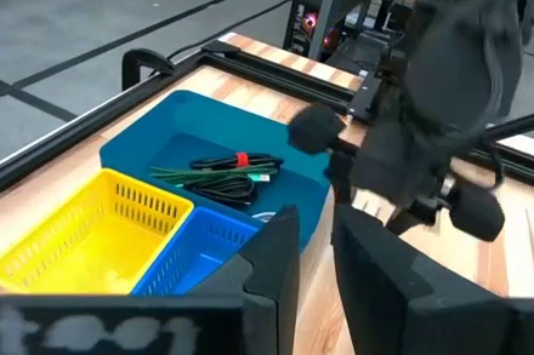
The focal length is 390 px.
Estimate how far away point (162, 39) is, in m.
2.886
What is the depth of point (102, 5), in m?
3.158
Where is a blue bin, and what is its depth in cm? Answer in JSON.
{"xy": [193, 127], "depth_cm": 58.6}
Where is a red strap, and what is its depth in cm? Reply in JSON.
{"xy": [242, 156], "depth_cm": 52.8}
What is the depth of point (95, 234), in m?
0.418
